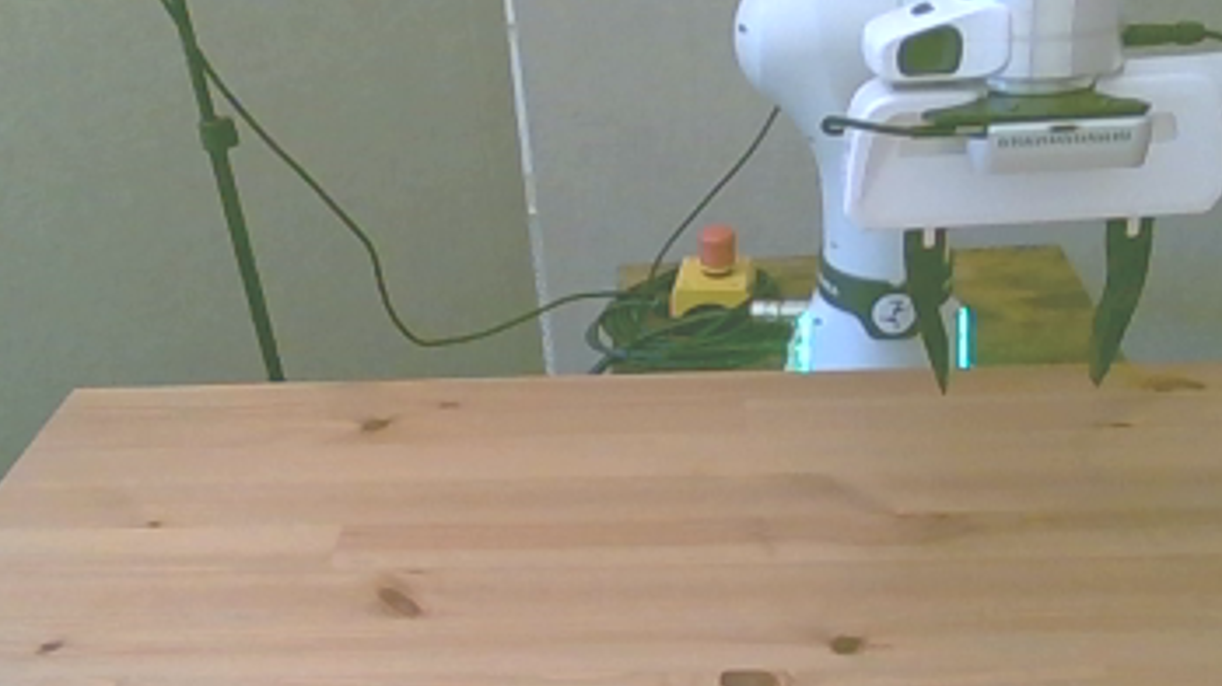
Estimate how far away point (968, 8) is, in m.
0.668
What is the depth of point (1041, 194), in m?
0.713
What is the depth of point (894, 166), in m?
0.708
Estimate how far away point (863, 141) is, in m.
0.697
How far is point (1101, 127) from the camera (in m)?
0.700
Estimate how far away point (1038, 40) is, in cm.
65.4
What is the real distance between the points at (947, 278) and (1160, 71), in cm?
14.6
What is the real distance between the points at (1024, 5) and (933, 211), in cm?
11.3
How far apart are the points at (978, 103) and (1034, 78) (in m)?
0.031
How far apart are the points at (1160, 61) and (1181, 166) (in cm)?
5.4
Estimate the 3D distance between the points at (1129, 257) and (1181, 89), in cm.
9.1
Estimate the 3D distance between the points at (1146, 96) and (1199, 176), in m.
0.053
